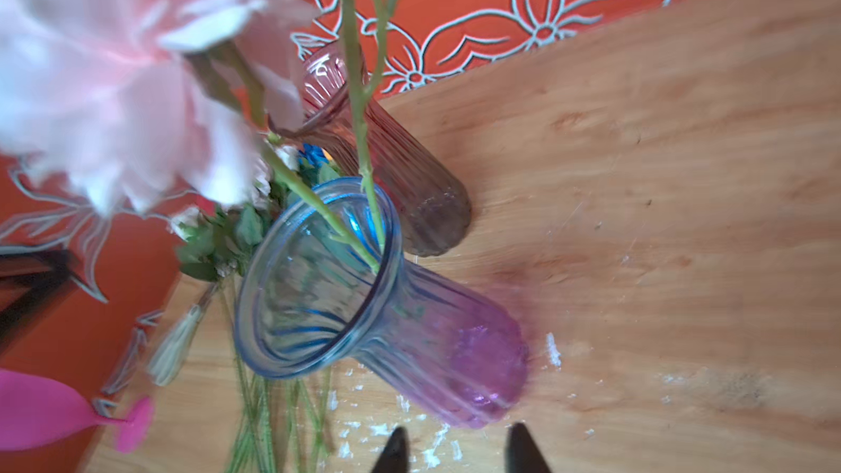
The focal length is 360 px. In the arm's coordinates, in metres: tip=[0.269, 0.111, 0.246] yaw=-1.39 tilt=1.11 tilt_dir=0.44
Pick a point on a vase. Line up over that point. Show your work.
Vase: at (318, 310)
Spot straight below the gripper: (598, 469)
Error right in the image ≈ -0.113 m
Error up in the image ≈ 0.072 m
Image right, in the arm's axes = (cos(yaw), sin(yaw)) = (cos(-1.39), sin(-1.39)) = (0.180, -0.984)
Image up, in the arm's axes = (-sin(yaw), cos(yaw)) = (0.984, 0.180)
Move = error right × image right + error up × image up = -0.113 × (0.180, -0.984) + 0.072 × (0.984, 0.180) = (0.051, 0.124) m
Goal = tip + move = (0.269, 0.111) + (0.051, 0.124) = (0.320, 0.235) m
Length of the move = √(0.051² + 0.124²) = 0.134 m
Lined up to begin with (within 0.02 m)? 0.134 ≥ 0.02, so no
